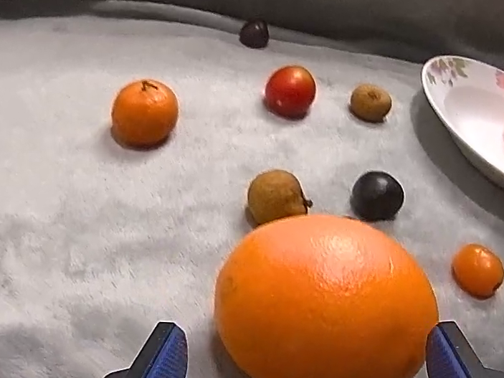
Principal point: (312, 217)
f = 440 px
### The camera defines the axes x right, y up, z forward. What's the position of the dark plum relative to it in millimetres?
36, 9, 224

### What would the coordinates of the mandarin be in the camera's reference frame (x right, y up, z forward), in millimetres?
-84, 52, 212

